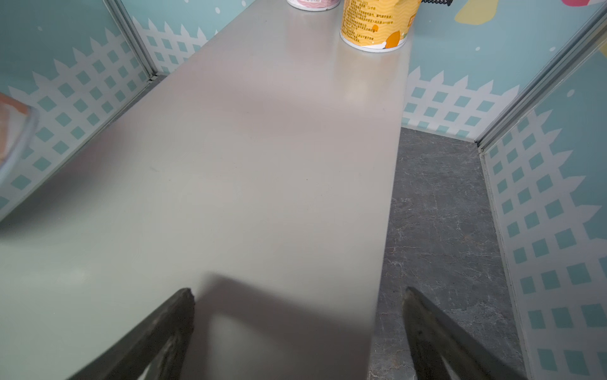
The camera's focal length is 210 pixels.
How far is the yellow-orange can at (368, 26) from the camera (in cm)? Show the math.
Physical span ≈ 6.9 cm
Opposite edges: (341, 26), (410, 26)
Apparent span = 410 − 341 = 69 px
Depth = focal length × physical span / apparent span = 210 × 6.9 / 69 = 21.0 cm
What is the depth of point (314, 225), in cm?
12.3
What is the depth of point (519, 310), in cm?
45.1
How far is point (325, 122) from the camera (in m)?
0.168
